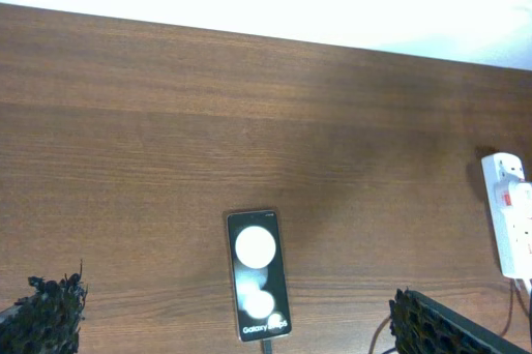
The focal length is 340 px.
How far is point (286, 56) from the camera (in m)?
0.550
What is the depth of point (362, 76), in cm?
57.6
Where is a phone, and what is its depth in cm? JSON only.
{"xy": [254, 231], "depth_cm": 46.3}
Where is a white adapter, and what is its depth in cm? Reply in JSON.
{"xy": [515, 201], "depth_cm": 51.8}
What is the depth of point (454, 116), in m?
0.603
